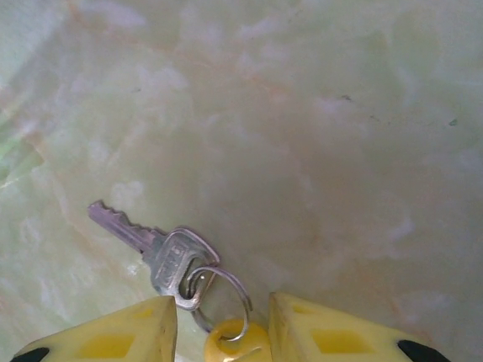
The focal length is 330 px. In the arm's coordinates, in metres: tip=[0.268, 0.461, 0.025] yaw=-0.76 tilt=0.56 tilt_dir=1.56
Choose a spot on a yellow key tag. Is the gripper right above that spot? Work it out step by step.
Yellow key tag: at (235, 359)
Where the gripper would land: (233, 298)
Offset right in the image ≈ 0.002 m
Offset up in the image ≈ -0.018 m
Image right, in the arm's axes = (cos(yaw), sin(yaw)) = (cos(-0.76), sin(-0.76)) = (0.725, -0.689)
Image up, in the arm's axes = (-sin(yaw), cos(yaw)) = (0.689, 0.725)
Move = offset right × image right + offset up × image up = 0.002 × (0.725, -0.689) + (-0.018) × (0.689, 0.725) = (-0.011, -0.014) m
New position = tip + move = (0.268, 0.461) + (-0.011, -0.014) = (0.257, 0.447) m
Distance to move = √((-0.011)² + (-0.014)²) = 0.018 m
Lined up (within 0.02 m)? 0.018 < 0.02, so yes
